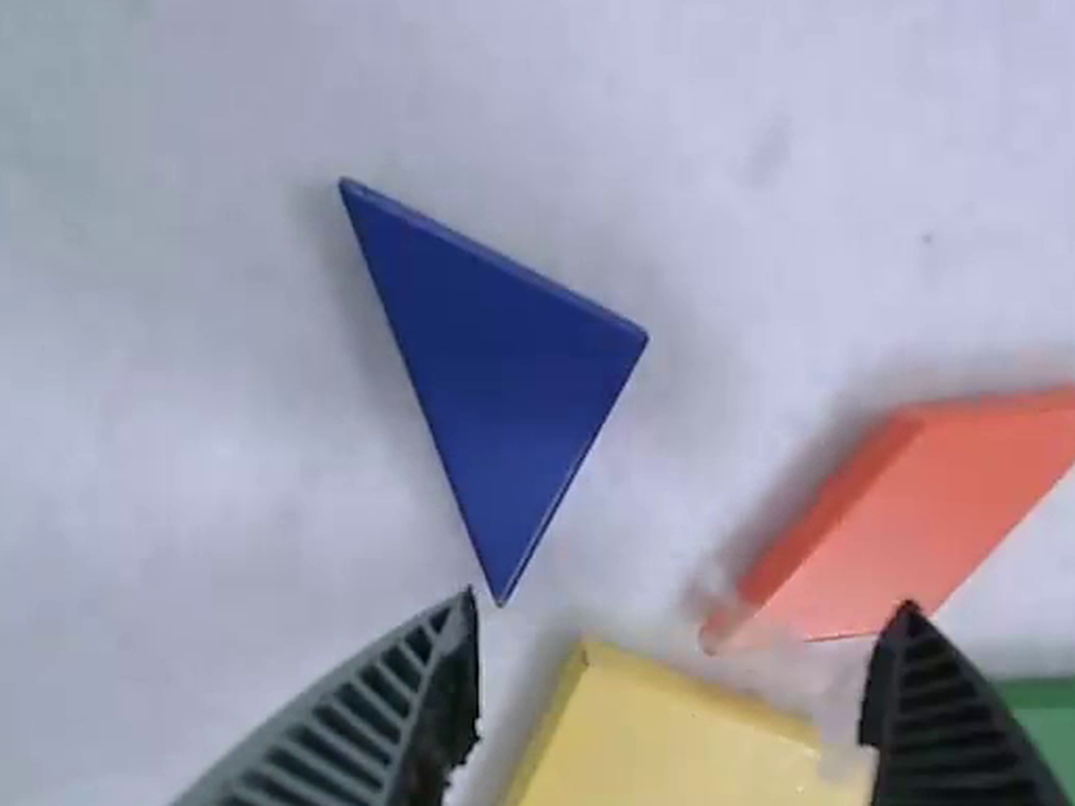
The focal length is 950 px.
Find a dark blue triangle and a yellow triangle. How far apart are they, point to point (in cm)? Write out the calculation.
Dark blue triangle: at (492, 372), depth: about 13.5 cm
Yellow triangle: at (662, 792), depth: about 15.4 cm
Gap across the image: about 7.2 cm
Depth gap = 15.4 - 13.5 = 1.9 cm
Total distance = sqrt(gap across the image^2 + depth gap^2) = sqrt(7.2^2 + 1.9^2) = 7.4 cm
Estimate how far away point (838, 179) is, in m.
0.137
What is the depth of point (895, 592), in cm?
14.6
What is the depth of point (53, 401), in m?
0.140
